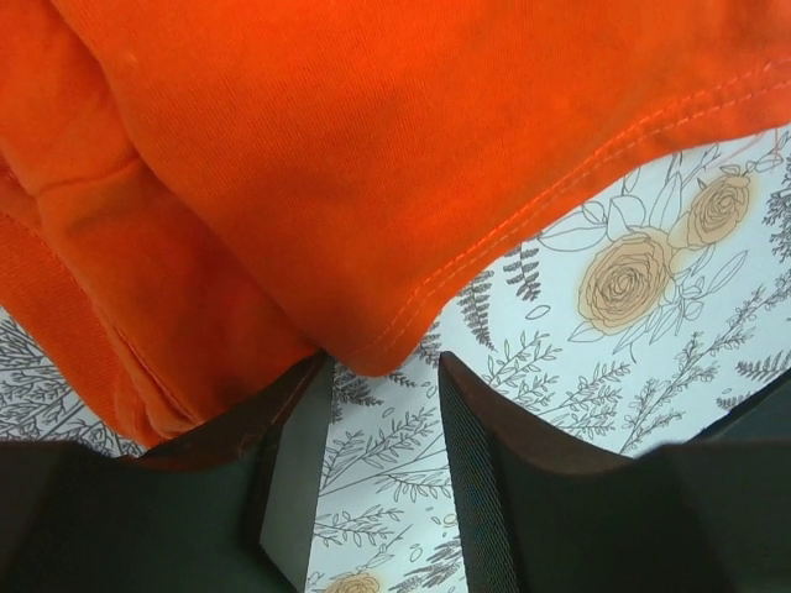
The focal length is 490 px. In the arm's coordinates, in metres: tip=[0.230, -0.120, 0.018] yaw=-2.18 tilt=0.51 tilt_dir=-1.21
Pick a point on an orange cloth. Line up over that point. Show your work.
Orange cloth: at (251, 185)
Where the gripper would land: (381, 359)
Gap right in the picture: about -0.033 m
Gap up in the picture: about 0.063 m
Picture right, in the arm's axes = (cos(yaw), sin(yaw)) = (cos(-2.18), sin(-2.18)) = (-0.572, -0.820)
Picture up, in the arm's axes = (-sin(yaw), cos(yaw)) = (0.820, -0.572)
Move = gap right * picture right + gap up * picture up = -0.033 * (-0.572, -0.820) + 0.063 * (0.820, -0.572) = (0.071, -0.009) m
New position = tip + move = (0.230, -0.120) + (0.071, -0.009) = (0.301, -0.129) m
Distance to move = sqrt(0.071^2 + (-0.009)^2) = 0.072 m
Already lined up (within 0.02 m)? 0.072 >= 0.02, so no
